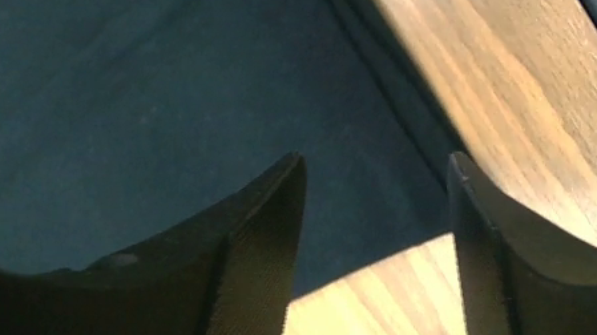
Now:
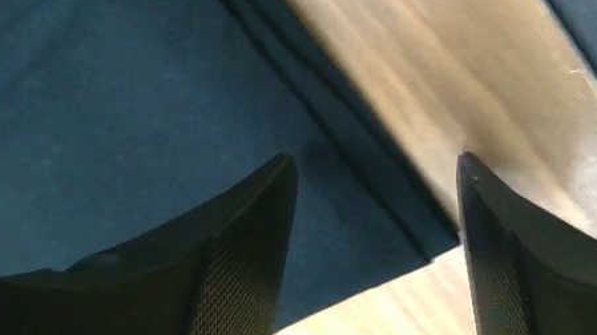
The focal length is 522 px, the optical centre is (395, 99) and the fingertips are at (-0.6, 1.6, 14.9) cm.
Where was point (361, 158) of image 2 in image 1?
[414, 125]
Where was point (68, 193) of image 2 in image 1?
[158, 149]
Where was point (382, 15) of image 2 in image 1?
[443, 4]
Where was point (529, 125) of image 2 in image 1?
[560, 104]
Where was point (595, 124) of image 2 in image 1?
out of view
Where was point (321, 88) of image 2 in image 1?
[386, 62]
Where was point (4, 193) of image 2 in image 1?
[104, 146]
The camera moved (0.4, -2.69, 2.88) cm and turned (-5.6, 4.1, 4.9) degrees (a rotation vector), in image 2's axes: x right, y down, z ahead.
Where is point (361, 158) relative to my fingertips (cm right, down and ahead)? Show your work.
Same point in image 1: (414, 125)
Lens distortion: small
Without the rotation = (414, 125) rotated by (5.6, -4.1, -4.9) degrees = (377, 74)
Parallax in y = 74 - 158 = -84 px
Pixels from centre = 74 - 99 = -25 px
Depth = (focal length * move down - pixels from centre * move ahead) / parallax = (522 * (-2.69) - (-25) * 2.88) / (-84) = (-1404.18 - (-72)) / (-84) = -1332.18 / (-84) = 15.9 cm
Right of the camera = (x - centre x) * depth / focal length = (361 - 395) * 15.9 / 522 = -1.0 cm
Down from the camera = (y - centre y) * depth / focal length = (158 - 99) * 15.9 / 522 = 1.8 cm
From the fingertips = (right, down, depth) - fingertips = (-1.0, 1.8, 15.9) - (-0.6, 1.6, 14.9) = (-0.4, 0.2, 1.0) cm
Between the fingers? yes
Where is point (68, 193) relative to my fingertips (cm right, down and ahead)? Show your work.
Same point in image 1: (158, 149)
Lens distortion: small
Without the rotation = (158, 149) rotated by (5.6, -4.1, -4.9) degrees = (116, 121)
Parallax in y = 121 - 193 = -72 px
Pixels from centre = 121 - 99 = 22 px
Depth = (focal length * move down - pixels from centre * move ahead) / parallax = (522 * (-2.69) - 22 * 2.88) / (-72) = (-1404.18 - 63.36) / (-72) = -1467.54 / (-72) = 20.4 cm
Right of the camera ~ -13.0 cm
Down from the camera ~ 3.7 cm
From the fingertips = (right, down, depth) - fingertips = (-13.0, 3.7, 20.4) - (-0.6, 1.6, 14.9) = (-12.4, 2.1, 5.5) cm
Between the fingers? no
